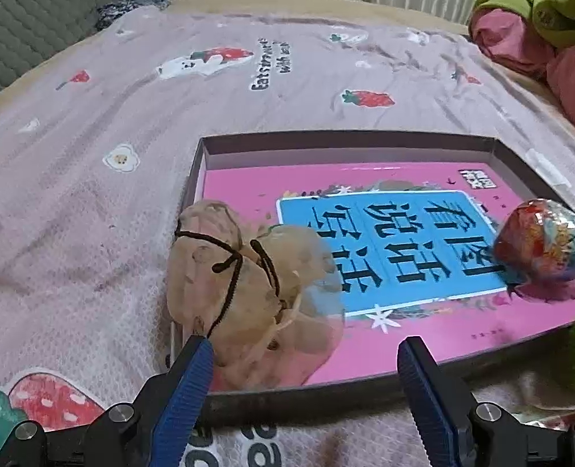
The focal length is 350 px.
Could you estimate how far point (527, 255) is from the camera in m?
0.194

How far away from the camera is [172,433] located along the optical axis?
7.5cm

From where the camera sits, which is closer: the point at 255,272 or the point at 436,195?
the point at 255,272

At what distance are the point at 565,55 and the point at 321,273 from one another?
2.703ft

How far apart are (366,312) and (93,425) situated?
0.155 meters

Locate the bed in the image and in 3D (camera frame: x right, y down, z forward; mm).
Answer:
(57, 213), at (-184, -18, 238)

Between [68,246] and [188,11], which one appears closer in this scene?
[68,246]

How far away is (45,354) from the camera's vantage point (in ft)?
0.519

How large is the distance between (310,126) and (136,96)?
22.8cm

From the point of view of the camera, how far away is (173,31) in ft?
2.159

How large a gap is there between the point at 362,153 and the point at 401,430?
0.788 ft

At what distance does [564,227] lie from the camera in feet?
0.584

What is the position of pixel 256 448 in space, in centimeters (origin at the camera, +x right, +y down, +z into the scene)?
(-1.5, 9.4, 13.4)

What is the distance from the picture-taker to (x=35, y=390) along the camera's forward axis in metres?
0.136

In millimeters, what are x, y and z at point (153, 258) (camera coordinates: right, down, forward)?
(-90, 16, 224)

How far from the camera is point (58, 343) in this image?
167 mm

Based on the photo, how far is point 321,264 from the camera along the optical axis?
0.173 m
